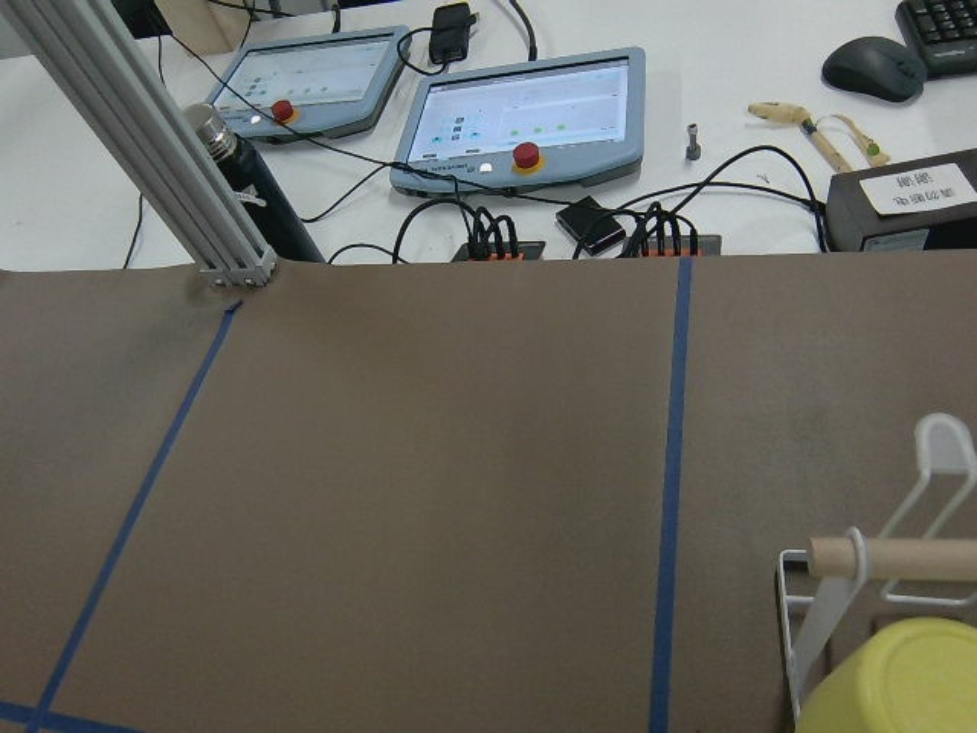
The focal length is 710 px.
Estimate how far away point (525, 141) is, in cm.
81.5
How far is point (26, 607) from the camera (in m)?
0.51
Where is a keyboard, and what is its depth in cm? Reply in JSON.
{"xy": [938, 29], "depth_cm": 77.9}
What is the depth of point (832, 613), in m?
0.29
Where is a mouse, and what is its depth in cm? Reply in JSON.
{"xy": [873, 64], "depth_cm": 75.6}
